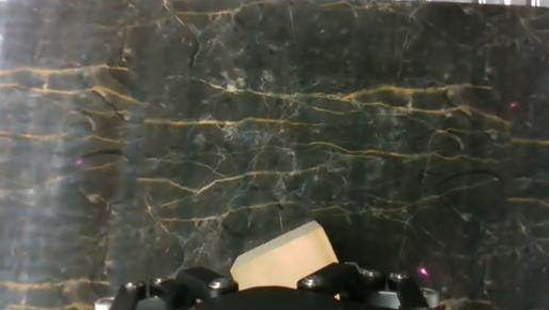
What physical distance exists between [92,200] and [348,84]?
19.3 centimetres

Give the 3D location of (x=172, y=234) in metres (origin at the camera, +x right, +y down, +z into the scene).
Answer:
(-0.069, 0.054, 0.331)

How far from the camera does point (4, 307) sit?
327mm

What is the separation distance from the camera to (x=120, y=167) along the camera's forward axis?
0.334 meters

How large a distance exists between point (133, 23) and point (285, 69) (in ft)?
0.370

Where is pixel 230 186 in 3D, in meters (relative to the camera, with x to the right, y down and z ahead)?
(-0.030, 0.021, 0.333)

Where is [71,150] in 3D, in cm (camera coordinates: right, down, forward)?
(-14.0, -0.3, 33.5)

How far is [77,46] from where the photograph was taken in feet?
1.114

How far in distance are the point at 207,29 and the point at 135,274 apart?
0.175 meters

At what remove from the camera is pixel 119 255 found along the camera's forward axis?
0.330m

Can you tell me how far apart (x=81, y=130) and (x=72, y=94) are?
0.085 ft

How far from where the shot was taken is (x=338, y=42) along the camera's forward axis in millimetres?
341

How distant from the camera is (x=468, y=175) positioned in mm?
334

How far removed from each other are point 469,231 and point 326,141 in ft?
0.373

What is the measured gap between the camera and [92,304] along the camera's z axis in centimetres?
32.8

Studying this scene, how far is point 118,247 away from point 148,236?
0.069 ft

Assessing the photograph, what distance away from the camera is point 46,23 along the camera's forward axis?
34.1cm

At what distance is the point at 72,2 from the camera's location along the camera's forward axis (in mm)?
342
